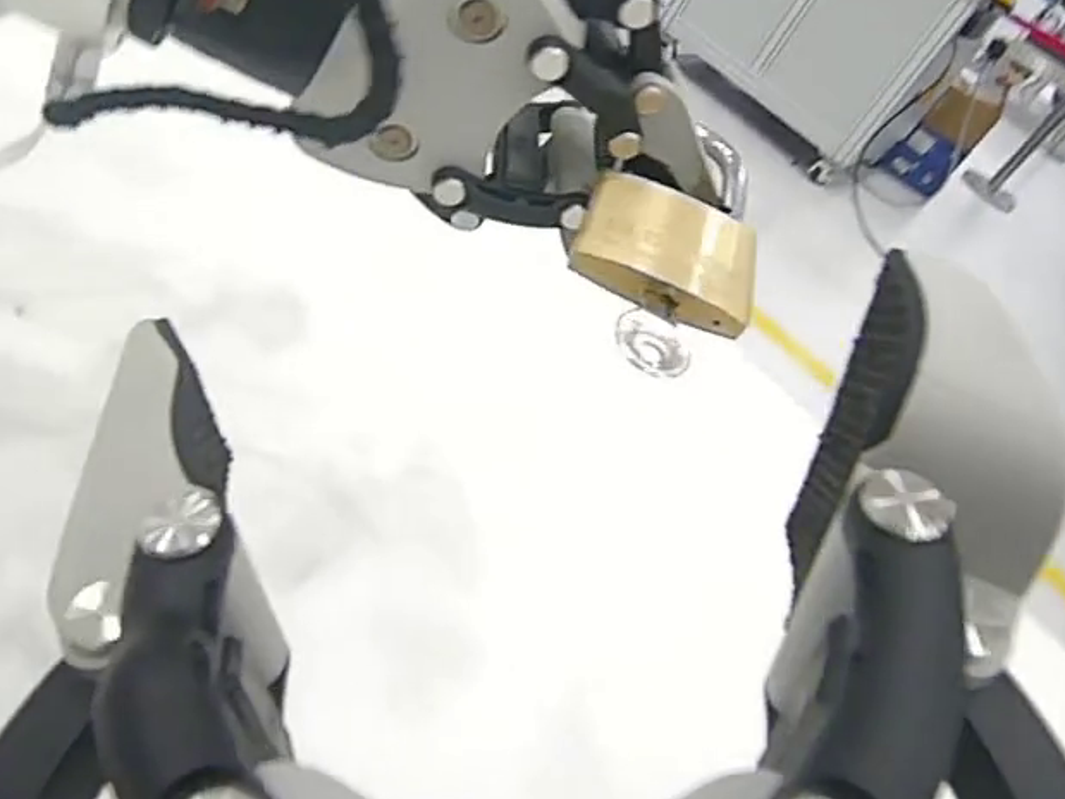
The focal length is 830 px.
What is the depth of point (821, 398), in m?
1.91
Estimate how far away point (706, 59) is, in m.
3.27
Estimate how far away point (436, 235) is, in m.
0.46
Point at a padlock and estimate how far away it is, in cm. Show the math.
Position in the image: (670, 255)
Edge pixels: (584, 215), (753, 292)
Span in the image = √((753 - 584)² + (292 - 215)²) = 186 px
Physical span ≈ 4.5 cm
Distance from the camera = focal length × physical span / span in the image = 830 × 4.5 / 186 = 20.1 cm
